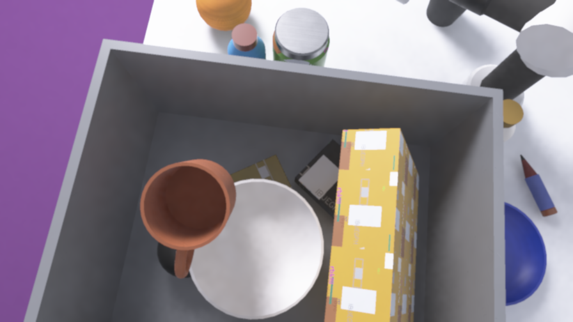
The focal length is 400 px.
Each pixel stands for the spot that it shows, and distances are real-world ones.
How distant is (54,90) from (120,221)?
106.2 centimetres

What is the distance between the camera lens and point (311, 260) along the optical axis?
0.469m

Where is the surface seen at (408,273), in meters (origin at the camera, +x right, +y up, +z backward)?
(0.127, -0.116, -0.414)

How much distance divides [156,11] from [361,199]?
444 millimetres

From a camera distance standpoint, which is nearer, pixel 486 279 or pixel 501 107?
pixel 486 279

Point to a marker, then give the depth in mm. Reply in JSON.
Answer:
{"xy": [538, 190], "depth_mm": 527}

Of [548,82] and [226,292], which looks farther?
[548,82]

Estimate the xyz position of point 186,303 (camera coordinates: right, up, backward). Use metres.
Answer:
(-0.124, -0.177, -0.494)

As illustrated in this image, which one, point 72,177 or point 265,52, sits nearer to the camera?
point 72,177

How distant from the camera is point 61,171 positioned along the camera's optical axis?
1251 millimetres

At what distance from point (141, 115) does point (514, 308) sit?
1.729 ft

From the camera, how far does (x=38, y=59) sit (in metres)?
1.348

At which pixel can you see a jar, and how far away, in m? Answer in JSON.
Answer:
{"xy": [301, 38], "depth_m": 0.463}

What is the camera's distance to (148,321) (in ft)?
1.601

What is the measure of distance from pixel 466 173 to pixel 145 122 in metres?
0.389

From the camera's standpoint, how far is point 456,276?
0.420 m

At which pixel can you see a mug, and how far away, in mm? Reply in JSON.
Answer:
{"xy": [187, 207], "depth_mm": 433}

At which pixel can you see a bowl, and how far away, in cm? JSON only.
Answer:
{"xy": [261, 253], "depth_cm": 47.8}

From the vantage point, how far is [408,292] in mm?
414

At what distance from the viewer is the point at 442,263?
0.462 metres

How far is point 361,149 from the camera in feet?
1.207
